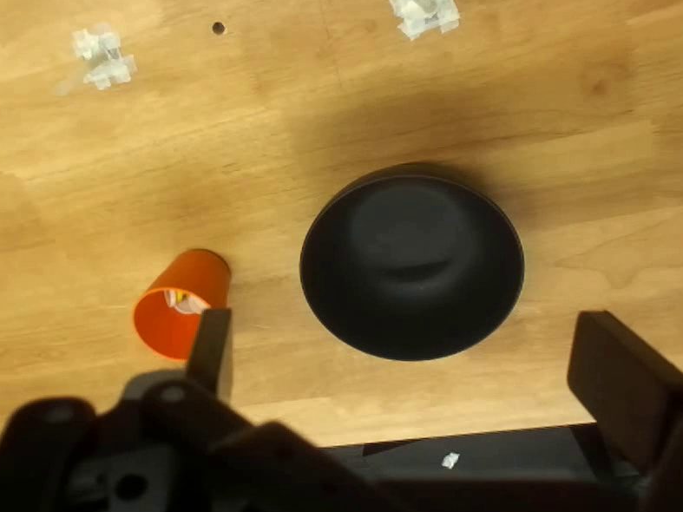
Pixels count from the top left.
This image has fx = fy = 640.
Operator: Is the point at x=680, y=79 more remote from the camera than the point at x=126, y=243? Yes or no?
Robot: No.
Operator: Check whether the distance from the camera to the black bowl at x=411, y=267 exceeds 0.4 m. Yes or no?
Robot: Yes.
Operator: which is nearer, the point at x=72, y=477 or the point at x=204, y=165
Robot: The point at x=72, y=477 is closest.
